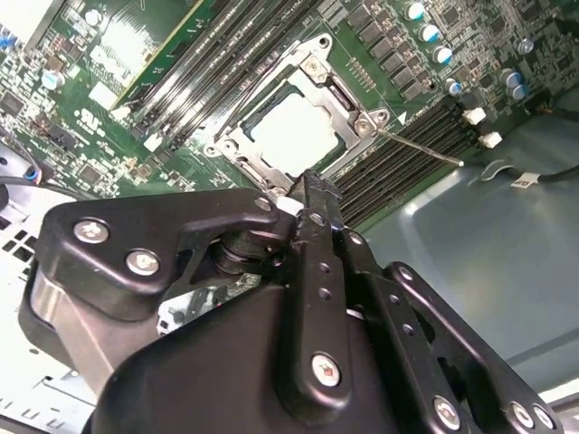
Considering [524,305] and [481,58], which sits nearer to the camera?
[524,305]

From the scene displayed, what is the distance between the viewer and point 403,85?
0.681 feet

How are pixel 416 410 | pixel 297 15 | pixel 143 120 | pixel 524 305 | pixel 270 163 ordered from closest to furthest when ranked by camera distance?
pixel 416 410 < pixel 524 305 < pixel 297 15 < pixel 143 120 < pixel 270 163

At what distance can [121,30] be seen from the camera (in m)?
0.19

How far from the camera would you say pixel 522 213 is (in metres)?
0.19

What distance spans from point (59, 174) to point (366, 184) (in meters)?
0.21

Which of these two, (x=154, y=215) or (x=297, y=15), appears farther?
(x=297, y=15)

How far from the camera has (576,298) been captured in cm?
14.4

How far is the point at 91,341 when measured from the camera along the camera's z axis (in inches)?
2.47

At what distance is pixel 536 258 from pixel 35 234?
0.33 metres

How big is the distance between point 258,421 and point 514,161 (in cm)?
21.7

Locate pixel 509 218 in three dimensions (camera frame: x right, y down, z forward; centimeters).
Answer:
(11.9, 0.2, 19.1)

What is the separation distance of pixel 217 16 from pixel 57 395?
0.860ft

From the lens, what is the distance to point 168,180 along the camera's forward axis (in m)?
0.24

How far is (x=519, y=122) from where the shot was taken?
0.22m

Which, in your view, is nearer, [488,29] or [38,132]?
[488,29]

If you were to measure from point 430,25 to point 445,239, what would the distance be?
0.388 feet

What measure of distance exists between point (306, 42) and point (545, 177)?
146 millimetres

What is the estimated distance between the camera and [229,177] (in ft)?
0.80

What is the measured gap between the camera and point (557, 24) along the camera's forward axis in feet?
0.63

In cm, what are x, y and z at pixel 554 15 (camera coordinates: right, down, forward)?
(14.1, -10.6, 18.9)

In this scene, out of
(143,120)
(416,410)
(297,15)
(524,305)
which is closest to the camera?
(416,410)

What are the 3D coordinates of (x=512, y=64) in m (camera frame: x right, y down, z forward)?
(0.128, -0.086, 0.202)
